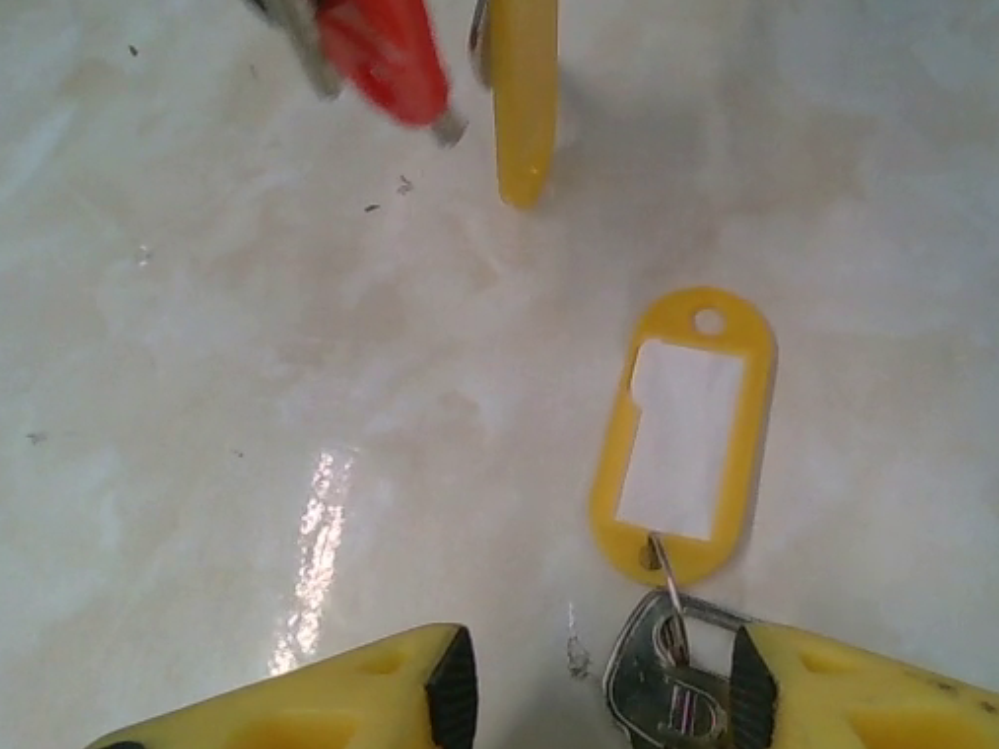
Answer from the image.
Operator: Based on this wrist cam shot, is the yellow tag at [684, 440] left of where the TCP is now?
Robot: no
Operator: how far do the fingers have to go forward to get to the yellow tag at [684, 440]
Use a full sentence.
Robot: The fingertips would come level with the yellow tag at [684, 440] after a forward move of 0.033 m.
